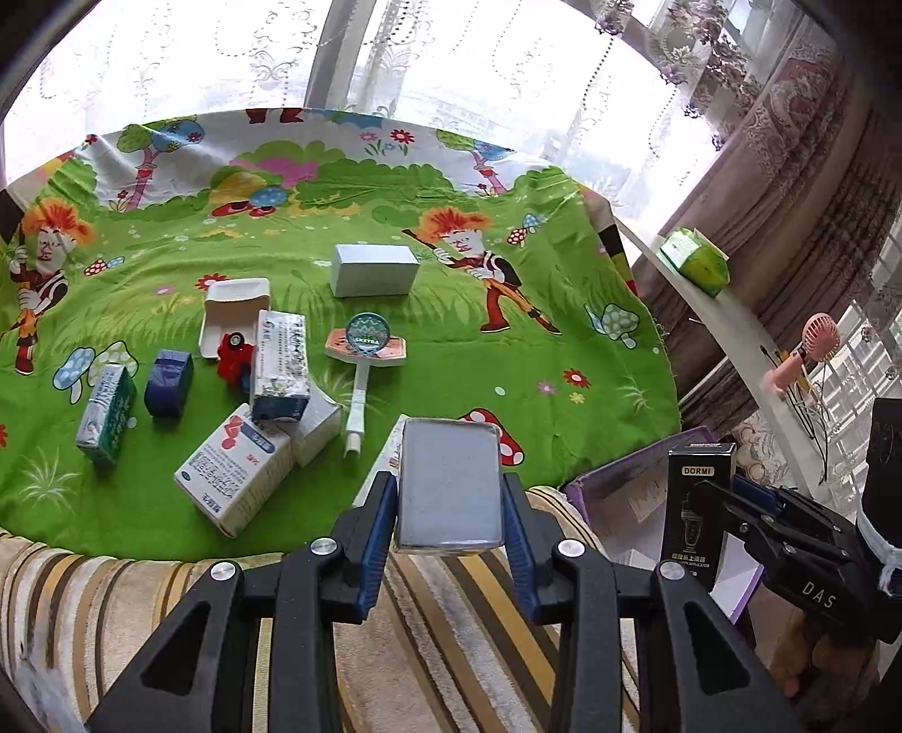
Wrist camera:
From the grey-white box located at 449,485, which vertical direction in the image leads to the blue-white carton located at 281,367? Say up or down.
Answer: up
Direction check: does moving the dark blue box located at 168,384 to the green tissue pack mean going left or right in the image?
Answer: right
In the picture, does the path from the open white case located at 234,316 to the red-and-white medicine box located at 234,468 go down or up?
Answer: down
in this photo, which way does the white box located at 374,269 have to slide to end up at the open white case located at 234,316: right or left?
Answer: left
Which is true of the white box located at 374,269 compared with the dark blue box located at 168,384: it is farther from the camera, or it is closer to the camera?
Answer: farther
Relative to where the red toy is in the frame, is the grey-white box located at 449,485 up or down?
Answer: down
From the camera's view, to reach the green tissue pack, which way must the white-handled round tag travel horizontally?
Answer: right
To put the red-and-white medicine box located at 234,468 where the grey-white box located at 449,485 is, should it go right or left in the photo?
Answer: right
